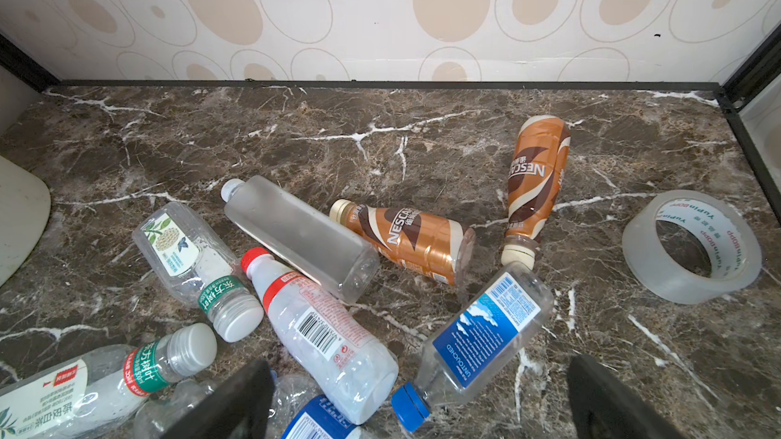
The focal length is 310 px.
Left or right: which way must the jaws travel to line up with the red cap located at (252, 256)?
left
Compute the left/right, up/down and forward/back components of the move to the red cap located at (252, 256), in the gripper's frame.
left 0.178 metres, down 0.114 metres, forward 0.208 metres
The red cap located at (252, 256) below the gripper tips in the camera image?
no
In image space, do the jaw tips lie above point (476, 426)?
yes
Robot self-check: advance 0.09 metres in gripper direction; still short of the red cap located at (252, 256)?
yes
